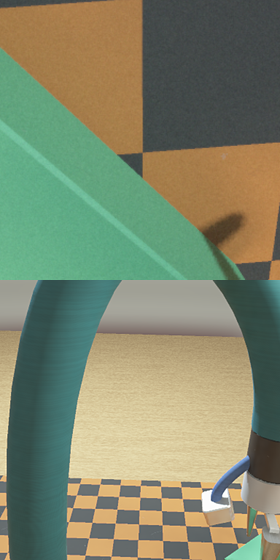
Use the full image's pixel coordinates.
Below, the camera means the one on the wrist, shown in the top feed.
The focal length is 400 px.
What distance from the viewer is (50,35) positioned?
86mm

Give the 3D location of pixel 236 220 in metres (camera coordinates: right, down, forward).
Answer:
(0.026, 0.021, 0.114)

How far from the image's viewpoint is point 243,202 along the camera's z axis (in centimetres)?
11.2

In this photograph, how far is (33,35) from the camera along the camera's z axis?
0.279 feet

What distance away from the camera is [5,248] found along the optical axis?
0.061 meters

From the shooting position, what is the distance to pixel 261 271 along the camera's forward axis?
0.402 feet

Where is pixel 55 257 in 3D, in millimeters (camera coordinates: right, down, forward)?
(-14, 19, 63)

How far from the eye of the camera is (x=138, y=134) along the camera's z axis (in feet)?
0.325

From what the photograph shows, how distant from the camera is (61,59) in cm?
8.8

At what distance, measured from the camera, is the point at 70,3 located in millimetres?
84

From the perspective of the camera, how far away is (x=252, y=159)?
108mm
